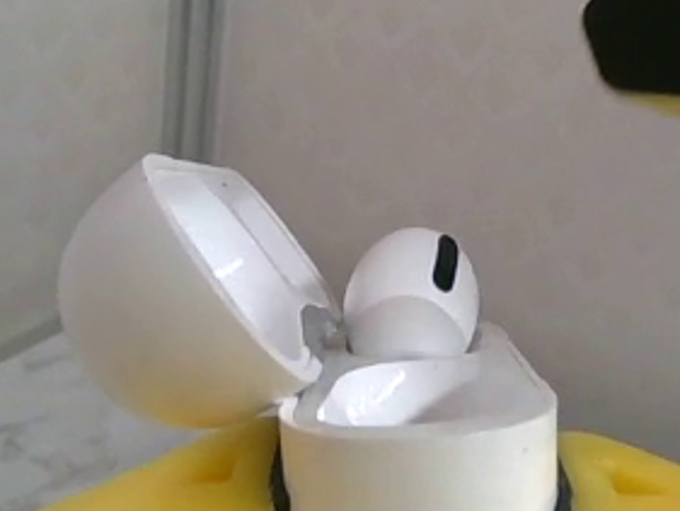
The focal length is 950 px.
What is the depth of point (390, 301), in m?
0.097
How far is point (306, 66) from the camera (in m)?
0.816
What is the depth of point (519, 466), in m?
0.069
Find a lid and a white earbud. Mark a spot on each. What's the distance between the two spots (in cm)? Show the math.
Lid: pixel (189, 286), depth ≈ 8.0 cm
White earbud: pixel (410, 299), depth ≈ 9.7 cm
Offset in the image plane ≈ 1.9 cm
Depth offset = 9.7 - 8.0 = 1.7 cm
Total distance = √(offset in the image plane² + depth offset²) = √(1.9² + 1.7²) = 2.5 cm
